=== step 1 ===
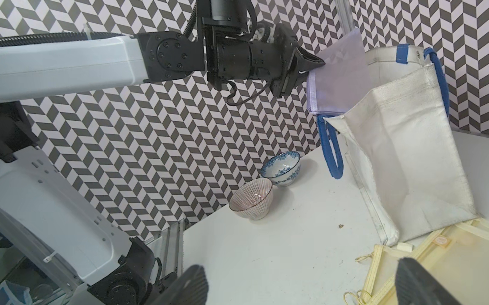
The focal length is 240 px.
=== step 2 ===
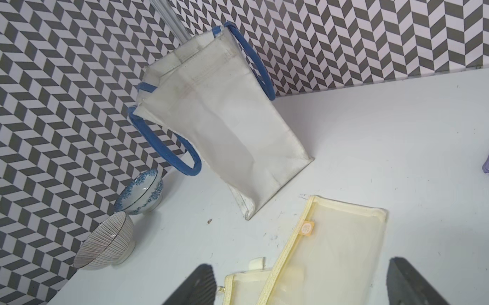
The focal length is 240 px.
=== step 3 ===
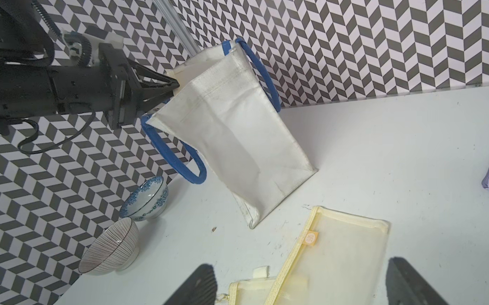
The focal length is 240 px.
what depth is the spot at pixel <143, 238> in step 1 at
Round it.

0.74 meters

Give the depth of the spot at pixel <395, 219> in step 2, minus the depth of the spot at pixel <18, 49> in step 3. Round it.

-0.05 meters

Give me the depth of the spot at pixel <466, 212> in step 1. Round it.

0.30 meters

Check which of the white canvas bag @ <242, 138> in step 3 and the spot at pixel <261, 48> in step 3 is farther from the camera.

the spot at pixel <261, 48> in step 3

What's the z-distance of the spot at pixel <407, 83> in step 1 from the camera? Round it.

0.27 meters

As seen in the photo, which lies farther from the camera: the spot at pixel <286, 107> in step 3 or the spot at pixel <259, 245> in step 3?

the spot at pixel <286, 107> in step 3

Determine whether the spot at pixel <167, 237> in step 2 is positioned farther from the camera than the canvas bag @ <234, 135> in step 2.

yes

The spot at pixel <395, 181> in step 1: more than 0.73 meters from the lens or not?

no

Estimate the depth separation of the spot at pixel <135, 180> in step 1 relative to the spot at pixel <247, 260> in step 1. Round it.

0.20 meters

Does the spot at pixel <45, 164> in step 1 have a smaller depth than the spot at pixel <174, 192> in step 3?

yes

